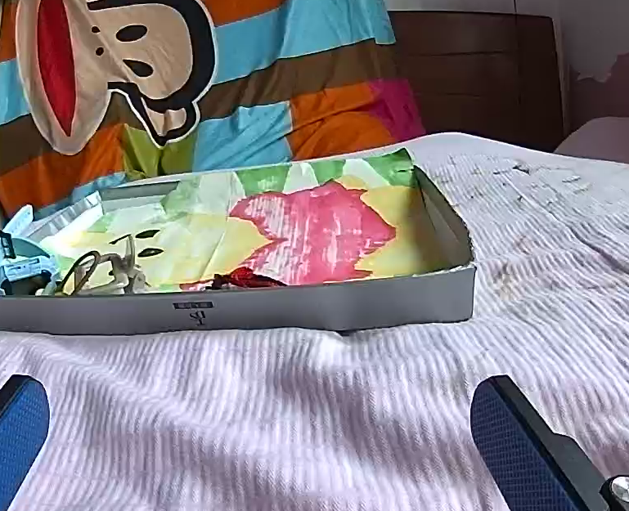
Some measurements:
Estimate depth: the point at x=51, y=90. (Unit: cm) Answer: About 126.4 centimeters.
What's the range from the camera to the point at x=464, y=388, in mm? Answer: About 199 millimeters.
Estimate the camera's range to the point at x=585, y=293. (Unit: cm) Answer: About 26.0 centimeters.
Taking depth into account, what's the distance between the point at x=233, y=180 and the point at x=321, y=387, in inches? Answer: About 12.4 inches.
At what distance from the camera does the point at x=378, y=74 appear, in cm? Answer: About 146.3 centimeters.
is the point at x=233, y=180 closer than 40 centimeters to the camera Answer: No.
